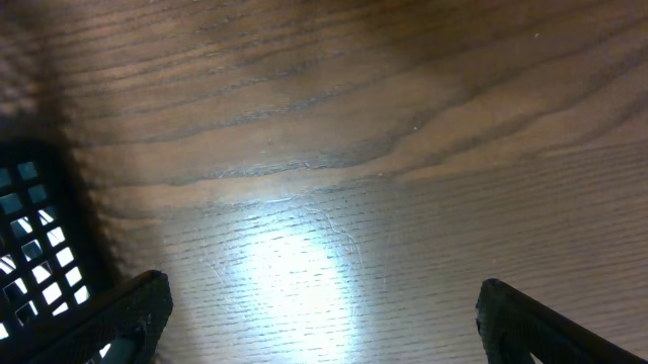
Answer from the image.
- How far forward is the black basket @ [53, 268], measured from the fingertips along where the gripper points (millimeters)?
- 61 millimeters
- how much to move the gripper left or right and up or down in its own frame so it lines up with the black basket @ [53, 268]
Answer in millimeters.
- left by 139 millimeters, then down by 40 millimeters
